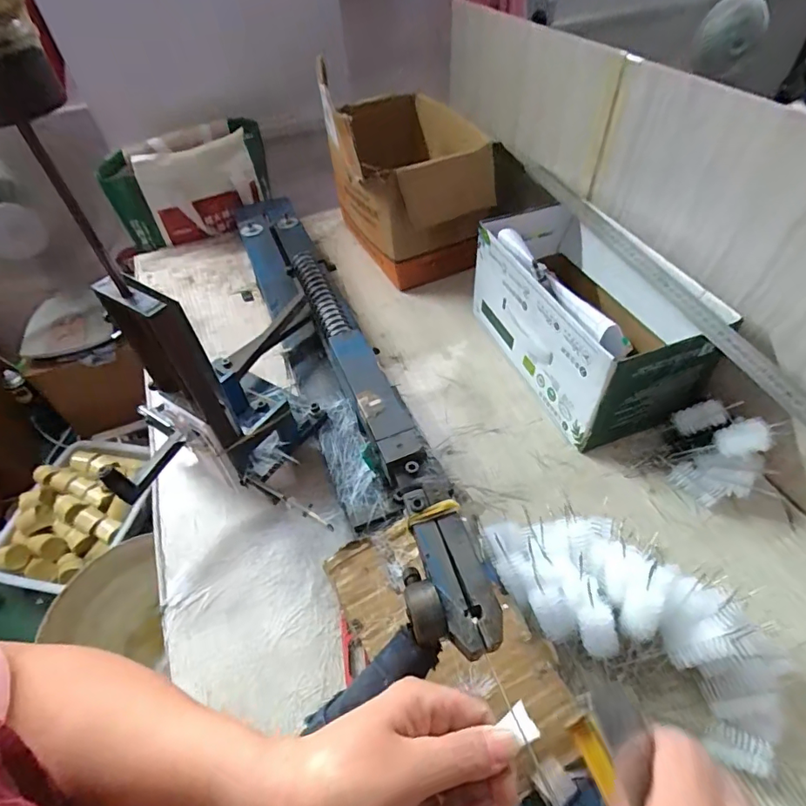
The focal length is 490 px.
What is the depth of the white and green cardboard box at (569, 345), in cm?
58.1
